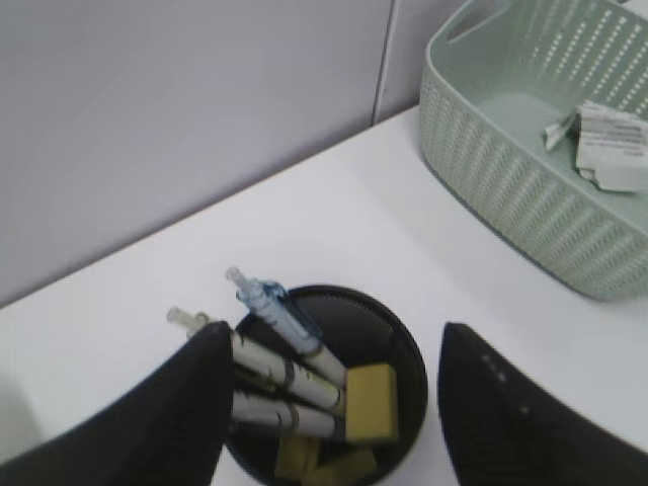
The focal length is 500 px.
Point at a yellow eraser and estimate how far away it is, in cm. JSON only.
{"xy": [372, 399], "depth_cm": 22.0}
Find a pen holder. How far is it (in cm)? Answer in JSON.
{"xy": [362, 333], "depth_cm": 23.2}
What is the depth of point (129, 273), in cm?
31.8
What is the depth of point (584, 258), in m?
0.28
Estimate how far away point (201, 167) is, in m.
0.33
